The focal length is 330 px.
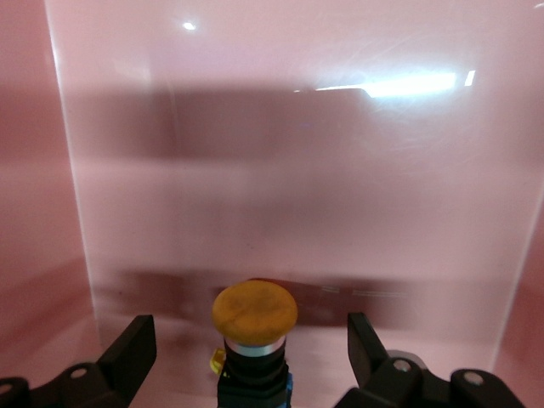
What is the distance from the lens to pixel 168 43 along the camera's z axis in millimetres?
140

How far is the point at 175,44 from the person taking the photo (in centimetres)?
14.0

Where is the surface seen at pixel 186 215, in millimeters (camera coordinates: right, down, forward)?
(-43, 5, 162)

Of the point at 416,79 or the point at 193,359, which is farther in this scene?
the point at 193,359

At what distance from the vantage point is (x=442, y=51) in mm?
126

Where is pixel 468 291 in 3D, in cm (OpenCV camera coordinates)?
(9.1, 4.0, 15.2)

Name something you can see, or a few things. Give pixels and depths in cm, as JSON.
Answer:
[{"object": "orange cap", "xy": [253, 312], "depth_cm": 14.8}]

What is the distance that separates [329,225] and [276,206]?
1.02 inches

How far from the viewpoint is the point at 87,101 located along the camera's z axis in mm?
153

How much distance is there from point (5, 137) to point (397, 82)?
6.43 inches

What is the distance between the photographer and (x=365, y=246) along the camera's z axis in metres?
0.154

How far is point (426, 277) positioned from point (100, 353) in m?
0.191

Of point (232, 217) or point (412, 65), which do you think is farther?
point (232, 217)

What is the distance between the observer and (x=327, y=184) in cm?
14.8

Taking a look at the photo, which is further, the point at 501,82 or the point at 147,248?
the point at 147,248

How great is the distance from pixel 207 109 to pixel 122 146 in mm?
47

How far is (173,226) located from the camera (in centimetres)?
16.5

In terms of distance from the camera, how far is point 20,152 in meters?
0.143
